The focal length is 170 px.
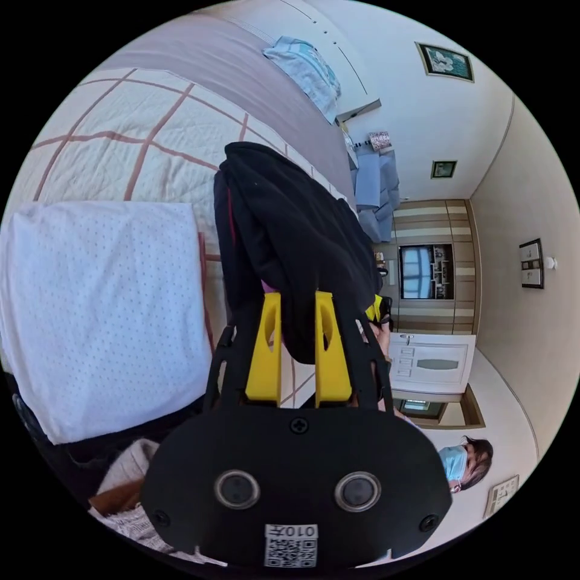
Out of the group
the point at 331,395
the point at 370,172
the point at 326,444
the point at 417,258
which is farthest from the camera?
the point at 417,258

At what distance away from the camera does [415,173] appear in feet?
6.682

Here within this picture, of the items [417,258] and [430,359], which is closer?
[430,359]

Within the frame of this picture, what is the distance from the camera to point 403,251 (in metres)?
3.519

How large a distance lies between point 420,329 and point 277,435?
4573 millimetres

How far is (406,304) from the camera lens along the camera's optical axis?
3.563 meters

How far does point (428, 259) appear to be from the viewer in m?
3.246

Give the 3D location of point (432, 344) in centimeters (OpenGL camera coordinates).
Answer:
(204.4, -70.4, -191.3)

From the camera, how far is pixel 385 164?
1686mm

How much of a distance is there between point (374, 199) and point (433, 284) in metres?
2.991

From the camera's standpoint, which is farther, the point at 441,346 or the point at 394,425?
the point at 441,346

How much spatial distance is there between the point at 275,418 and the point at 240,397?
0.064 feet

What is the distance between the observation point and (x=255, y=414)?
4.9 cm

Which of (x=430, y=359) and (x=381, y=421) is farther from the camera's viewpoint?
(x=430, y=359)

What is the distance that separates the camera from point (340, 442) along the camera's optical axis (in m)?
0.041

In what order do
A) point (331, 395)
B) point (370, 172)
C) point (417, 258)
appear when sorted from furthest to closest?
point (417, 258)
point (370, 172)
point (331, 395)

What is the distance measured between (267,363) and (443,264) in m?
4.761

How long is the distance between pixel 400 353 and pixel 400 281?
2.056m

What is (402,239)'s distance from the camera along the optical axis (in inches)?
134.53

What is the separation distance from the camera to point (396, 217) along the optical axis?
11.218ft

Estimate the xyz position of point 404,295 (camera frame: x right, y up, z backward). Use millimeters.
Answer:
(2741, 2, -3620)

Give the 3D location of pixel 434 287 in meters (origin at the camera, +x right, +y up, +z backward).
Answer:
(3.414, 0.206, -3.233)

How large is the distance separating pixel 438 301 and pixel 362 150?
11.611 feet
